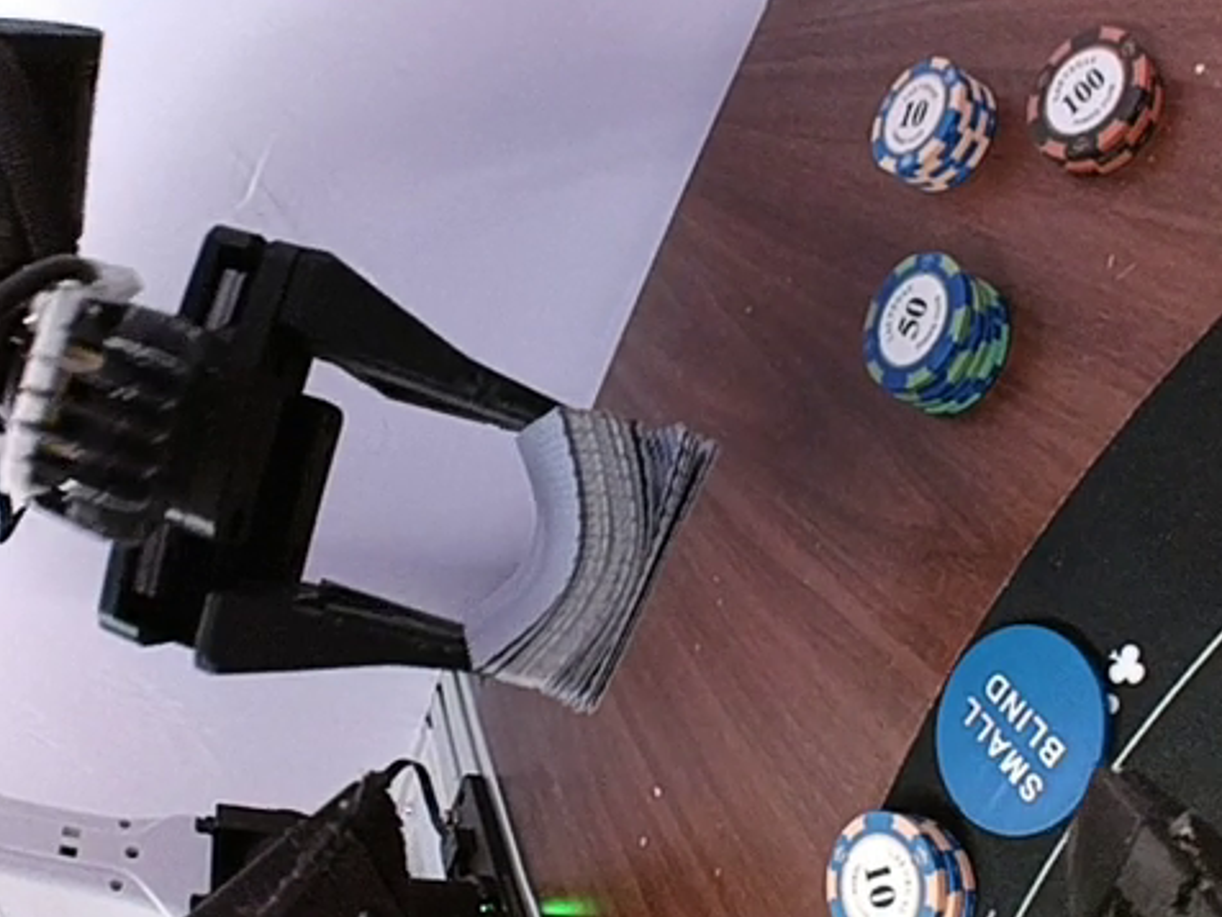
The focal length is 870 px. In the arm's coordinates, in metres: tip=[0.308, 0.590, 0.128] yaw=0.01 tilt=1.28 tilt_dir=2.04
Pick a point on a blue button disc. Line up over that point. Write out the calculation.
Blue button disc: at (1023, 705)
Going straight down, the gripper lands at: (1193, 814)
Offset right in the picture: about -0.035 m
Offset up in the picture: about 0.032 m
Picture right, in the arm's axes = (cos(yaw), sin(yaw)) = (cos(0.01), sin(0.01)) = (1.000, 0.010)
Picture up, in the arm's axes = (-sin(yaw), cos(yaw)) = (-0.010, 1.000)
Move = offset right * picture right + offset up * picture up = -0.035 * (1.000, 0.010) + 0.032 * (-0.010, 1.000) = (-0.035, 0.032) m
Target = tip + move = (0.308, 0.590) + (-0.035, 0.032) = (0.273, 0.622) m
Distance to move = sqrt((-0.035)^2 + 0.032^2) = 0.047 m
Lined up before moving (within 0.02 m)? 0.047 >= 0.02, so no
